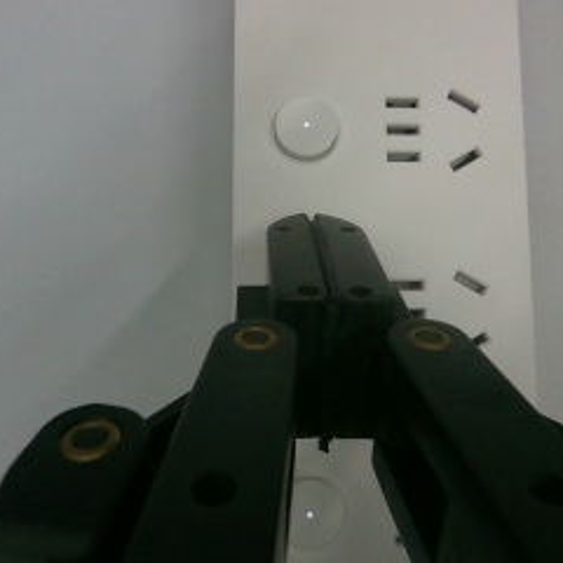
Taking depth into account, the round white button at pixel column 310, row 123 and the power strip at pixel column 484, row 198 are four centimetres apart.
